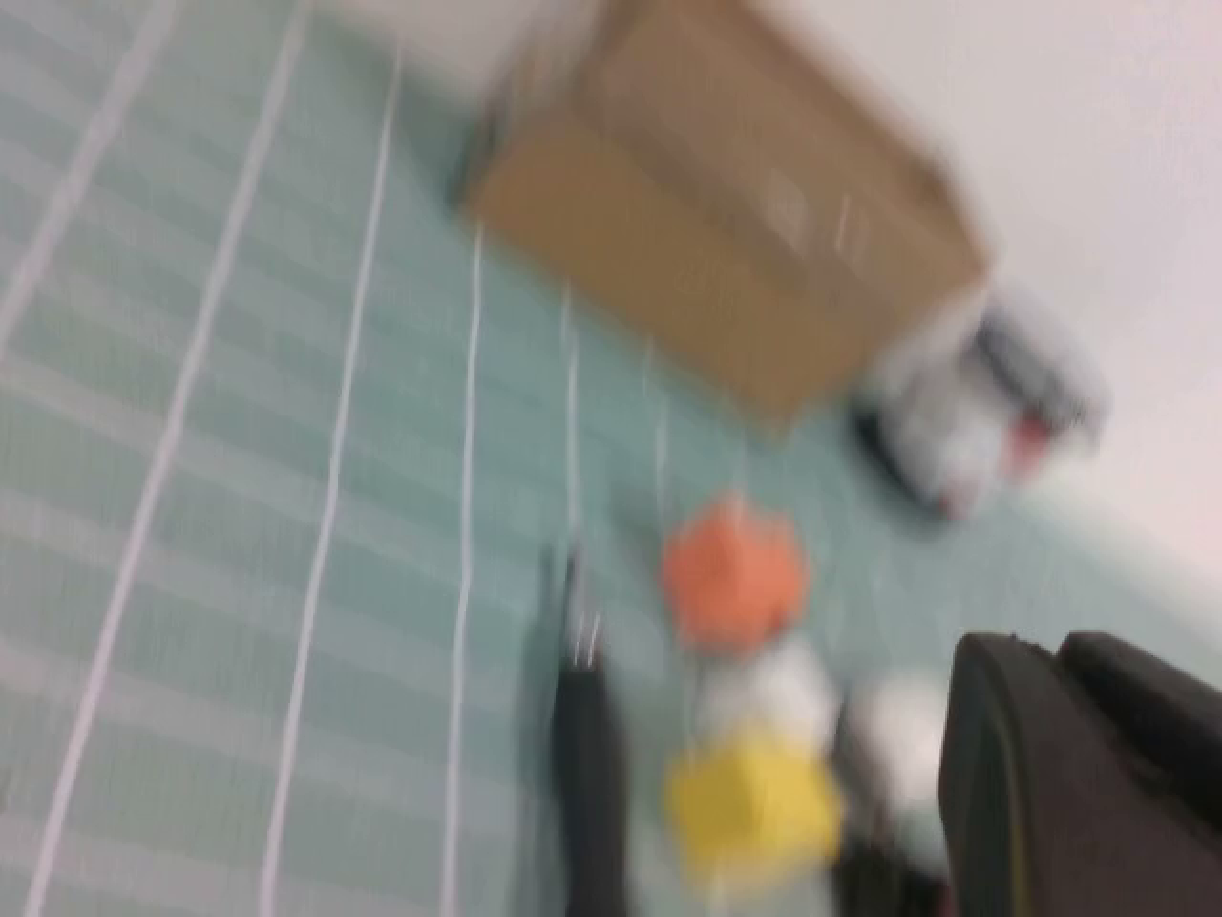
In this picture, how far from the camera is the screwdriver at (587, 765) (centimetres)? Digits only. 33.1
How broad is the orange block at (732, 568) (centimetres)? Digits only. 5.9
the depth at the orange block at (732, 568) (centimetres)? Digits only. 40.2
